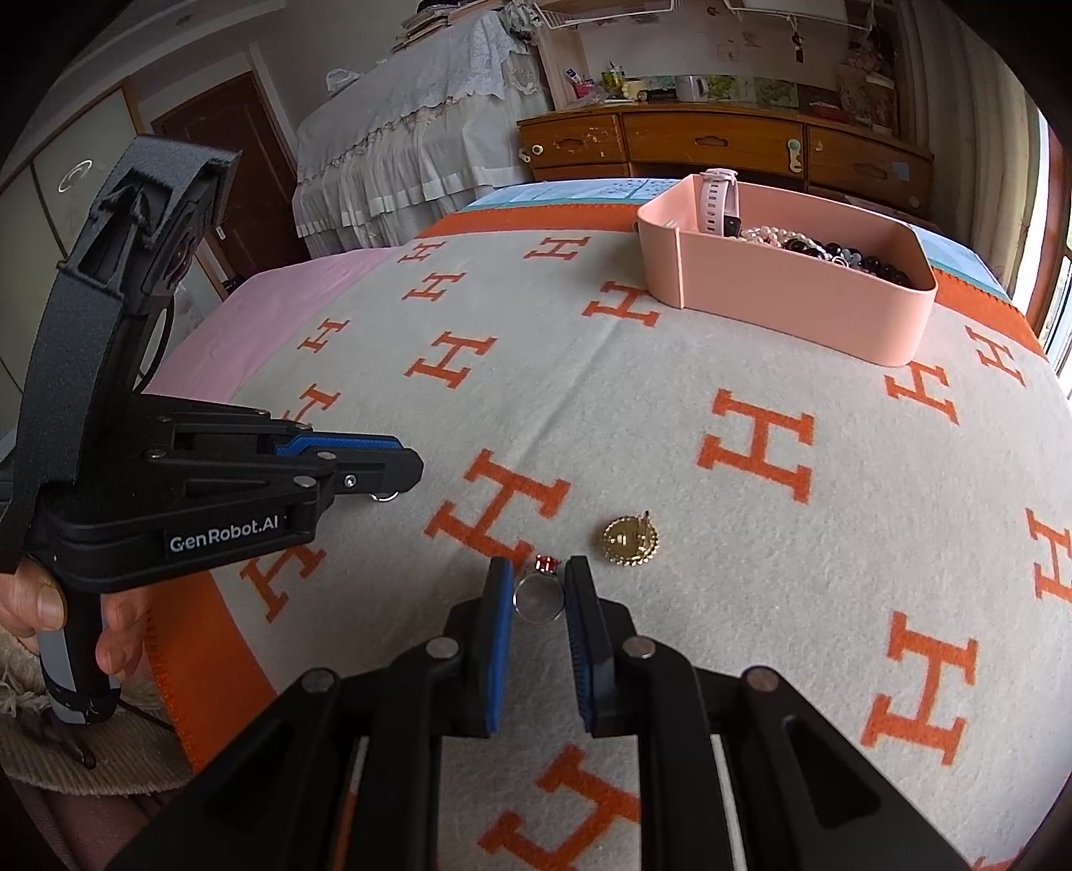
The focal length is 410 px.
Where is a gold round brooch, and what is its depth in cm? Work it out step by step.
Pixel: (628, 541)
Endpoints: (598, 548), (657, 534)
Apparent size = sqrt((657 - 598)^2 + (548 - 534)^2) = 61 px
Actual size: about 2.0 cm
Depth = focal length * actual size / apparent size = 410 * 2.0 / 61 = 13.4 cm
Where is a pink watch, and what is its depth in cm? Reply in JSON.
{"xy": [719, 197], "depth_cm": 18.9}
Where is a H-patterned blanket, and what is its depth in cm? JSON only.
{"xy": [671, 429], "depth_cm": 16.0}
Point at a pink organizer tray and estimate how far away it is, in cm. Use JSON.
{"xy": [791, 301], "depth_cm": 16.4}
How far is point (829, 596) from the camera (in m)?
0.101
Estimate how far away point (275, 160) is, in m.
2.030
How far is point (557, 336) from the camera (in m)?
0.219
